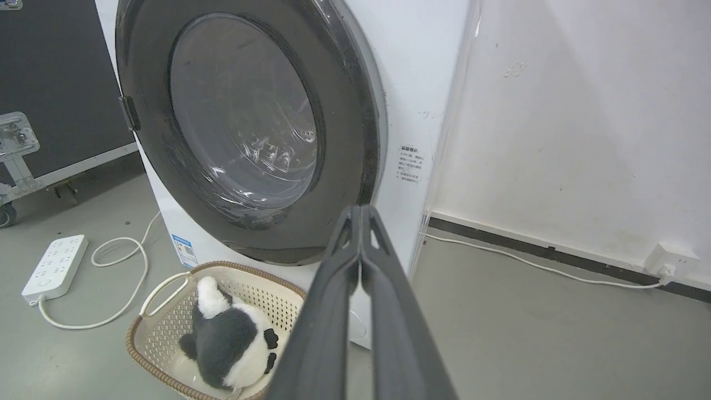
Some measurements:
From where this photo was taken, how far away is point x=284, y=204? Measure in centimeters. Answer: It's roughly 46.7 cm from the lens.
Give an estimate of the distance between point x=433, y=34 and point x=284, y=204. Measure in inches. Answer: Close to 13.0 in.
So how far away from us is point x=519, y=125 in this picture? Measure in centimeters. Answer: That's 74.3 cm.
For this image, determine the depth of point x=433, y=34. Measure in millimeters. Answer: Approximately 272 mm.
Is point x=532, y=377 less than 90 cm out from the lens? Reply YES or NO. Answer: YES
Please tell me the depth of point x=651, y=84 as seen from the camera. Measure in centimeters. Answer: 59.4 cm.
